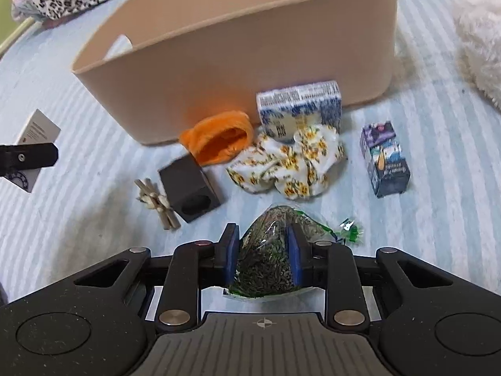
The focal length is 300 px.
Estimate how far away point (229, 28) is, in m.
0.181
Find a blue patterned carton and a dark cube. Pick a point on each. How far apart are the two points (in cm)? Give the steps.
Blue patterned carton: at (299, 113), depth ≈ 22.2 cm
Dark cube: at (188, 188), depth ≈ 21.5 cm
Difference in the image plane ≈ 10.0 cm
Depth difference = 22.2 - 21.5 = 0.7 cm
Total distance = √(difference in the image plane² + depth difference²) = √(10.0² + 0.7²) = 10.0 cm
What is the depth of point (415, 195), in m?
0.198
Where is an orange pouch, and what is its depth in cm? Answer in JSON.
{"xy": [220, 142], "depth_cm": 24.9}
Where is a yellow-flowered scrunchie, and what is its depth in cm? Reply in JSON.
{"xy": [289, 164], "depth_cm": 20.5}
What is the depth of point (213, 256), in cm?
9.3
